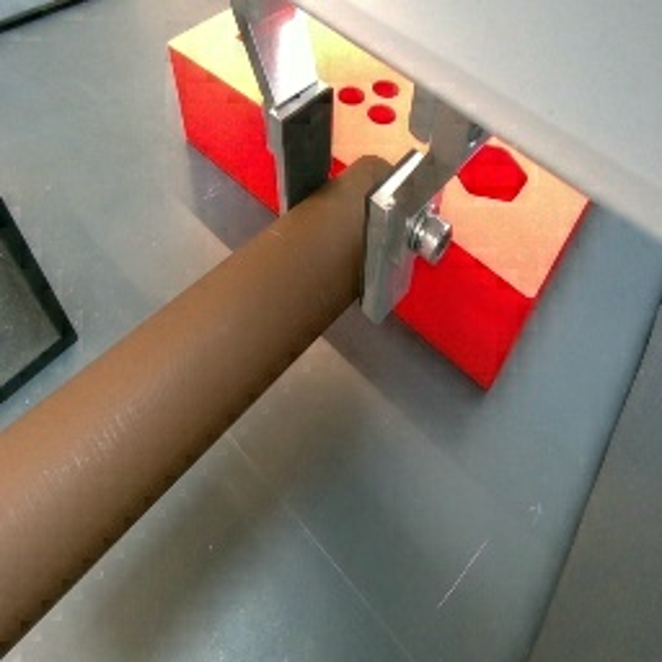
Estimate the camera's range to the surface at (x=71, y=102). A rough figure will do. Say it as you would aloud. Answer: thirty centimetres
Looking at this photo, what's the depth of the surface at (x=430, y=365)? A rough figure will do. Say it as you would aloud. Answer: nineteen centimetres
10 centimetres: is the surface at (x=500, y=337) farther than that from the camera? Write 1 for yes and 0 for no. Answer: 1
